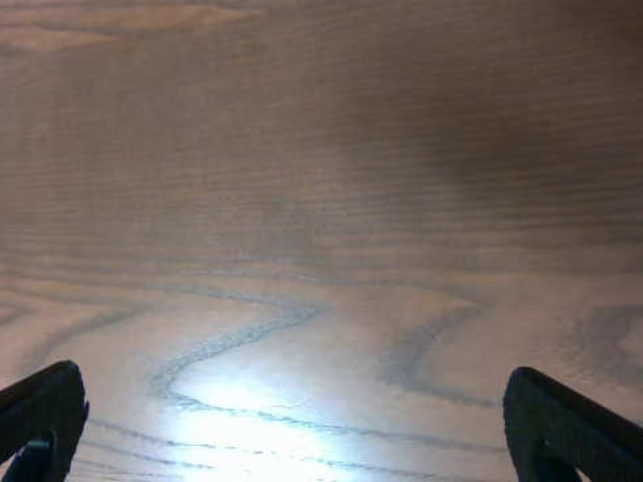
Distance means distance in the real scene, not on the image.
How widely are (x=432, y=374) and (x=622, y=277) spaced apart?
10.1cm

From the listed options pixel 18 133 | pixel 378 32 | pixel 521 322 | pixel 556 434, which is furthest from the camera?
pixel 18 133

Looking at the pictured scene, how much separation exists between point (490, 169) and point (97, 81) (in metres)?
0.249

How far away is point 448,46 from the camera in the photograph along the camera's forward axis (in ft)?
0.786

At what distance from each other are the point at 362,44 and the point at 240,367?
19.5 centimetres

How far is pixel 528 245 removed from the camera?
8.86 inches

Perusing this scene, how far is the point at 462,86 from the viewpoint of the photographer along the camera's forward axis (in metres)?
0.236

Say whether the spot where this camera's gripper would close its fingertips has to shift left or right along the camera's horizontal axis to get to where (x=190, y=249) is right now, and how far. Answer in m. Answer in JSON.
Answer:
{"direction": "left", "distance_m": 0.071}

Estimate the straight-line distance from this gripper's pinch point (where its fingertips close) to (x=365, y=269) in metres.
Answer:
0.147

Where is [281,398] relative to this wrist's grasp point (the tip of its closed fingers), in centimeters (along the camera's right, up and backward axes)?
(-1.5, -5.2, -14.4)

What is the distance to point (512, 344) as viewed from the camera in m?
0.223

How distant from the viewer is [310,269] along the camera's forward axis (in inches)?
9.52

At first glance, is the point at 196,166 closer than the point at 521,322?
No

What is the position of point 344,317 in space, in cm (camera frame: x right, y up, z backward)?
(1.2, -4.2, -23.7)

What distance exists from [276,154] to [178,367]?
0.450 feet

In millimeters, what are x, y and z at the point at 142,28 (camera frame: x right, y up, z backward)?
(-116, 138, -272)

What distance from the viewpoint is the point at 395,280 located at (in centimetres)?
23.4

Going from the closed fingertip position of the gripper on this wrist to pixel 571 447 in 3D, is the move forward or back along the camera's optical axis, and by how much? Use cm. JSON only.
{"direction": "back", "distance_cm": 2.1}

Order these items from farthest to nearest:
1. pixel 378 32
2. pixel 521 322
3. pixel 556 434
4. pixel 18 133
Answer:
pixel 18 133 → pixel 378 32 → pixel 521 322 → pixel 556 434

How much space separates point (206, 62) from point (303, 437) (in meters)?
0.227

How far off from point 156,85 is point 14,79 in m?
0.113

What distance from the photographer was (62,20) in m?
0.283

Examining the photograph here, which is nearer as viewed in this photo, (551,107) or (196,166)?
(551,107)

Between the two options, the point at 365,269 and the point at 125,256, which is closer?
the point at 365,269

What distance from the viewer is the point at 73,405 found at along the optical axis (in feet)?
0.293

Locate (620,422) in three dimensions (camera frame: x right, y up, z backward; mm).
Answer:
(46, -28, -70)

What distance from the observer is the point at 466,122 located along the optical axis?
0.770ft
